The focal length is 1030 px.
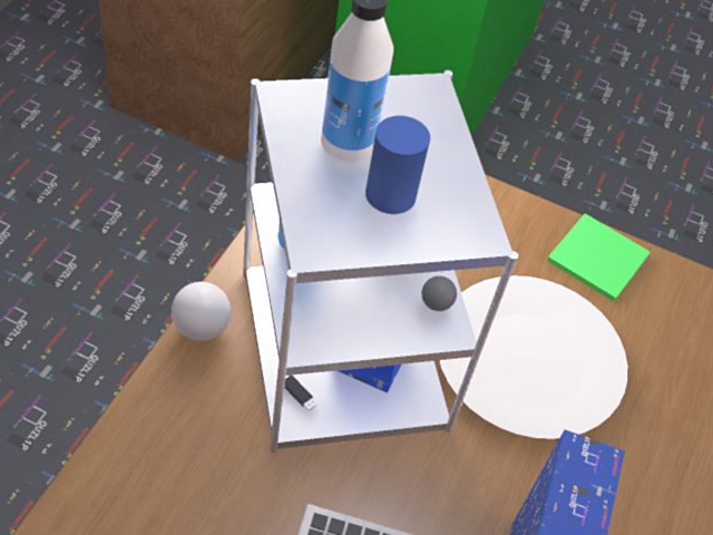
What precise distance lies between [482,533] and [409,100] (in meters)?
0.47

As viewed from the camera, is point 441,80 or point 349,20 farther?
point 441,80

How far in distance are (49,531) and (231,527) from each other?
7.41 inches

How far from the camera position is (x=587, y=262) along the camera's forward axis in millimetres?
1366

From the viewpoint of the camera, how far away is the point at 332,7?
2.76 metres

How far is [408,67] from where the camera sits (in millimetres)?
2340

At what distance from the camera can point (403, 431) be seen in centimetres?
118.0

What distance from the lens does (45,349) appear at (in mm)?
2180

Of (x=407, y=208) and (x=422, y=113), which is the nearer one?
(x=407, y=208)

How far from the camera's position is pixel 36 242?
2352mm

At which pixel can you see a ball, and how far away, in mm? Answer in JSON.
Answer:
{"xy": [201, 311], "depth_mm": 1182}

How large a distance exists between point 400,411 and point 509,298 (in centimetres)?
23.1

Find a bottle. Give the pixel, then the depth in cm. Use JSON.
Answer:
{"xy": [357, 81], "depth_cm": 91.4}

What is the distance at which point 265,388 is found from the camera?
3.885 feet

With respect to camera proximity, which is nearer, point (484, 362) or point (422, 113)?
point (422, 113)

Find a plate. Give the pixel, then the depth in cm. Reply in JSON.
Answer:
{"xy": [541, 360], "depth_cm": 126.7}

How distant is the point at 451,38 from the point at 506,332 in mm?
1106

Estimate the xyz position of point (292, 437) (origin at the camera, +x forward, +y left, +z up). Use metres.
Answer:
(1.149, 0.072, -0.190)

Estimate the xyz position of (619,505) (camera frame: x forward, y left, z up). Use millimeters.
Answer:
(1161, -297, -268)

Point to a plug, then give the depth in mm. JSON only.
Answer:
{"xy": [300, 392], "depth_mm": 1176}

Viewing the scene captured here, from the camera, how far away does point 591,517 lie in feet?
3.00
